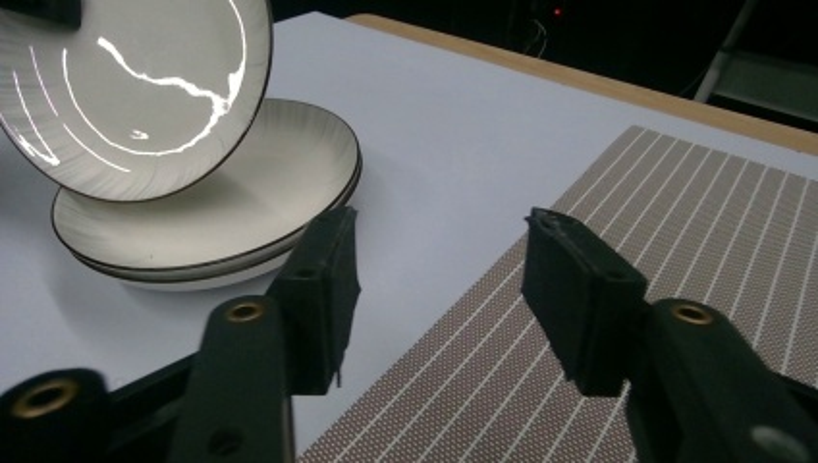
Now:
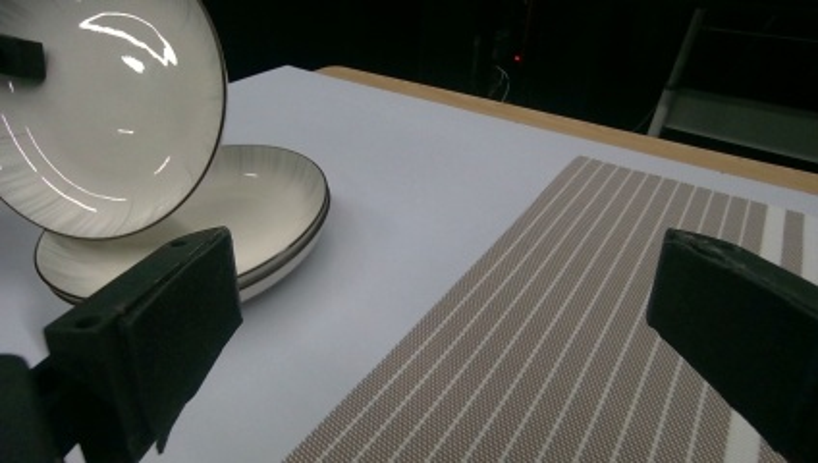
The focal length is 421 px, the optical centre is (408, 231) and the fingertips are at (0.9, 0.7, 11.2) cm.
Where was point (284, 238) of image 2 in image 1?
[312, 203]
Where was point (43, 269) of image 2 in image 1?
[60, 228]
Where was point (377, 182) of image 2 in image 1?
[410, 144]
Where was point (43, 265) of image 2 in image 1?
[60, 223]
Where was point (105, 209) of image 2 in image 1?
[131, 169]
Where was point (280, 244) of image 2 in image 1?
[312, 209]
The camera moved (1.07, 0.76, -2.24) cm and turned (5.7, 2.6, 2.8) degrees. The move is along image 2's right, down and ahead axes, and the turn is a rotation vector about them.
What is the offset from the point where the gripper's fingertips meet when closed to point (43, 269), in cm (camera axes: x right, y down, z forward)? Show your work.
In image 1: (60, 228)
Lens distortion: small
Corrected for the turn = (60, 228) rotated by (-5.7, -2.6, -2.8) degrees = (25, 289)
Disparity in y = 289 - 269 = 20 px
Pixels from centre = 289 - 231 = 58 px
Depth = (focal length * move down - pixels from centre * move ahead) / disparity = (421 * 0.76 - 58 * (-2.24)) / 20 = (319.96 - (-129.92)) / 20 = 449.88 / 20 = 22.5 cm
Right of the camera ~ -19.7 cm
Down from the camera ~ 2.1 cm
From the fingertips = (right, down, depth) - fingertips = (-19.7, 2.1, 22.5) - (0.9, 0.7, 11.2) = (-20.6, 1.4, 11.3) cm
If I closed now, would that point be between the fingertips? no
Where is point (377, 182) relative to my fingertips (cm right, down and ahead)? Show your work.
In image 1: (410, 144)
Lens distortion: small
Corrected for the turn = (410, 144) rotated by (-5.7, -2.6, -2.8) degrees = (388, 187)
Disparity in x = 388 - 377 = 11 px
Pixels from centre = 388 - 408 = -20 px
Depth = (focal length * move right - pixels from centre * move ahead) / disparity = (421 * 1.07 - (-20) * (-2.24)) / 11 = (450.47 - 44.8) / 11 = 405.67 / 11 = 36.9 cm
Right of the camera = (x - centre x) * depth / focal length = (377 - 408) * 36.9 / 421 = -2.7 cm
Down from the camera = (y - centre y) * depth / focal length = (182 - 231) * 36.9 / 421 = -4.3 cm
From the fingertips = (right, down, depth) - fingertips = (-2.7, -4.3, 36.9) - (0.9, 0.7, 11.2) = (-3.6, -5.0, 25.7) cm
If I closed now, would that point be between the fingertips? no
